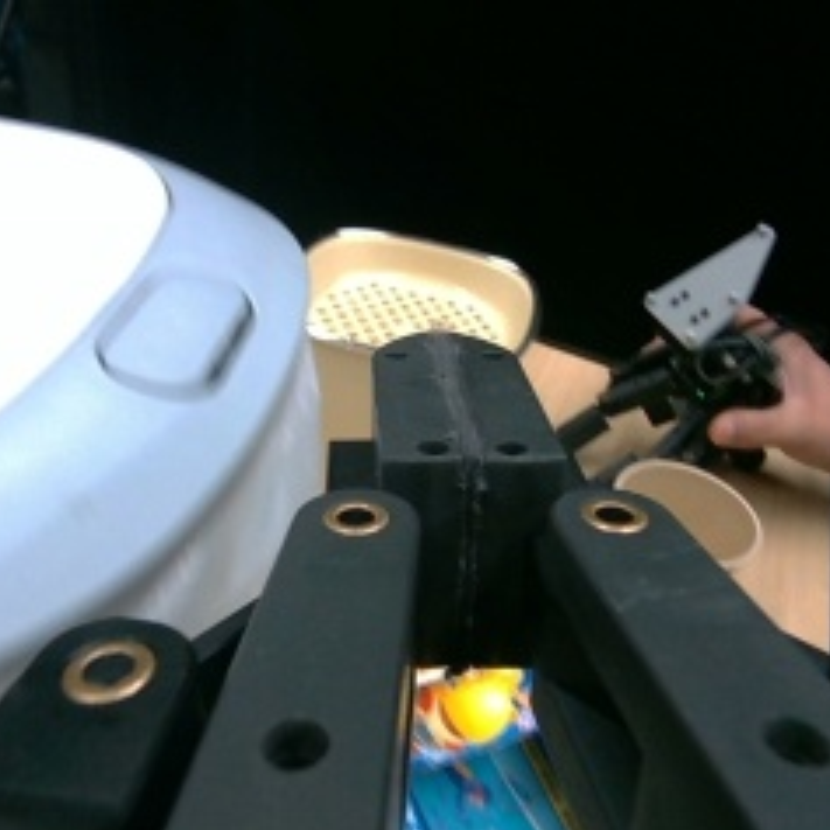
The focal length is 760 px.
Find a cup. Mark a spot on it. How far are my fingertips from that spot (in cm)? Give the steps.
Where the fingertips would meet: at (454, 464), depth ≈ 11.2 cm
Cup: at (681, 485), depth ≈ 40.3 cm
Forward = object depth − fingertip depth = 40.3 − 11.2 = 29.1 cm
Right of the fingertips ≈ 14.9 cm
Down from the fingertips ≈ 2.9 cm
Distance = √(forward² + right² + down²) = √(29.1² + 14.9² + 2.9²) = 32.8 cm
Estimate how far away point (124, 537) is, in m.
0.109
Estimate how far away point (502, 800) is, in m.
0.334
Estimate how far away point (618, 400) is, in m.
0.512
